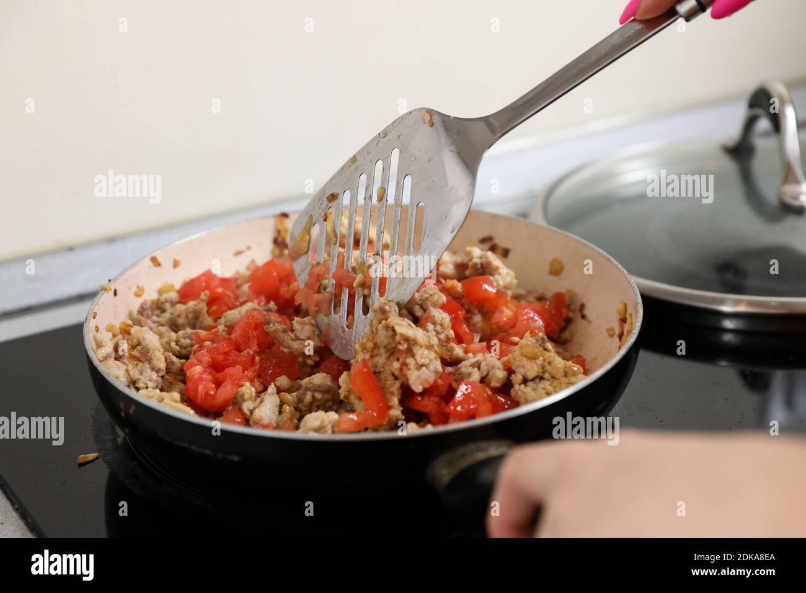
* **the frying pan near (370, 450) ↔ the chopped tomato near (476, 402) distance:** 8.2 centimetres
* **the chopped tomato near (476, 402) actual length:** 3.2 centimetres
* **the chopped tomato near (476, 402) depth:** 54.1 centimetres
